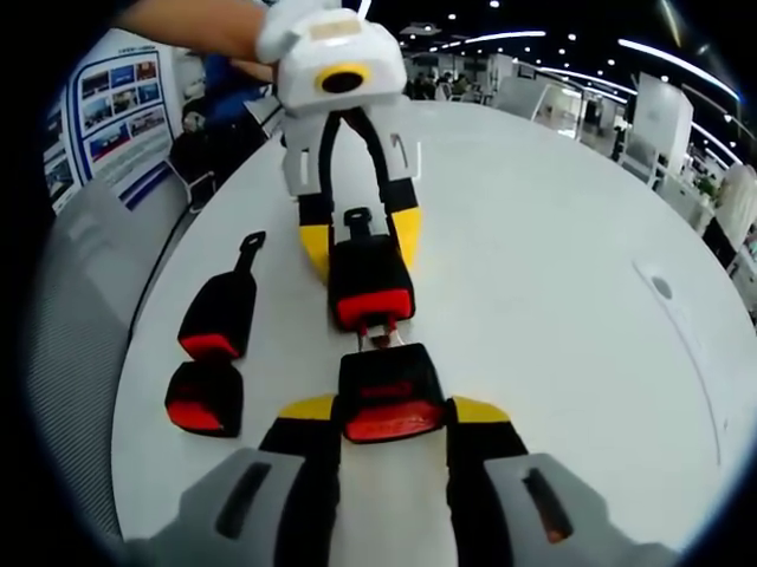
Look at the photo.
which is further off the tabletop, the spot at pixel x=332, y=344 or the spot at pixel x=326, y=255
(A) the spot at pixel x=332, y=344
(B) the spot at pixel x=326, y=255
B
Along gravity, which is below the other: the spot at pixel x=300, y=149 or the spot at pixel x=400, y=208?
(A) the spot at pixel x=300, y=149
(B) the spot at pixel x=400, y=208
B
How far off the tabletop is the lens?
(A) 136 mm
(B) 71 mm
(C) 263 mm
A
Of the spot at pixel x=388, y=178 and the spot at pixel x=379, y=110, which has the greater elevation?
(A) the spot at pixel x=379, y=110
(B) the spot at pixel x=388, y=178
A
